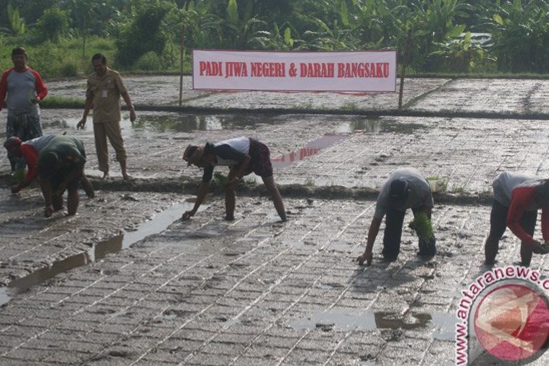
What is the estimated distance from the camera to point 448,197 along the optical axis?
1134 cm

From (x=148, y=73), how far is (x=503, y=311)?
28301mm

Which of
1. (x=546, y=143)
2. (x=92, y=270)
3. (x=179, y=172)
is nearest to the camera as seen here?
(x=92, y=270)

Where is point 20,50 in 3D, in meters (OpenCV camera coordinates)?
(-3.20, -1.67, 12.25)

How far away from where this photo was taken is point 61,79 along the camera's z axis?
3054cm

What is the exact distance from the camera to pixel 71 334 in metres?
6.72

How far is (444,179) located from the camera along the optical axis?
12.3m

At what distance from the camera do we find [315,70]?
2162 cm

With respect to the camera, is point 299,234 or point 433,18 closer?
point 299,234

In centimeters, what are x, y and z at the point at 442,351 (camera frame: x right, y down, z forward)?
(109, 109, 634)

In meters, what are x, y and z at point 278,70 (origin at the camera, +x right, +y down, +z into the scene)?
(0.08, -2.53, 21.85)

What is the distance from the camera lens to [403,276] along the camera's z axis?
813 cm

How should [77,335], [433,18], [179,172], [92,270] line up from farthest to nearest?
[433,18], [179,172], [92,270], [77,335]

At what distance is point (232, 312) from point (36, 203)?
486 centimetres

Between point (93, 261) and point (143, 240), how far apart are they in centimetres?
84

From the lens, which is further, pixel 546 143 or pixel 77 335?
pixel 546 143

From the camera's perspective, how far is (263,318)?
705cm

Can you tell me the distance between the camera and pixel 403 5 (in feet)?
118

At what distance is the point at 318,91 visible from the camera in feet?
71.7

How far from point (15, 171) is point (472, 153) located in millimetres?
7012

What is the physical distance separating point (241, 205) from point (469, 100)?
13.8 meters

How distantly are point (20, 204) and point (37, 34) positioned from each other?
30.3m

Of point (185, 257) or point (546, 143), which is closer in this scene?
point (185, 257)
